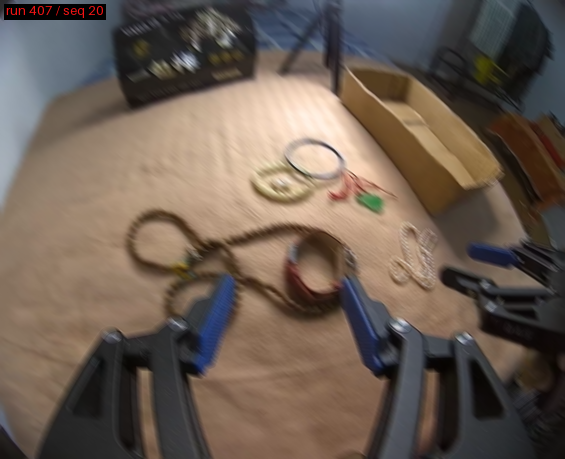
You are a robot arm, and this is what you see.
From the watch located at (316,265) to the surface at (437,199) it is 16.6 cm.
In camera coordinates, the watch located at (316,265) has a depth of 20.7 cm.
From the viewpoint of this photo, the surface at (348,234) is 22.5 cm away.
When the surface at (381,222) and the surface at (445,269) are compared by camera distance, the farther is the surface at (381,222).
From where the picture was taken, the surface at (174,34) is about 23.5 cm away.
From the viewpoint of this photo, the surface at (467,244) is 23.8 cm away.
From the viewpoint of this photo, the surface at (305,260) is 20.8 cm away.
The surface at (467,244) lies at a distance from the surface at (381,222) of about 14.1 cm.
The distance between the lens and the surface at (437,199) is 22.6 cm.
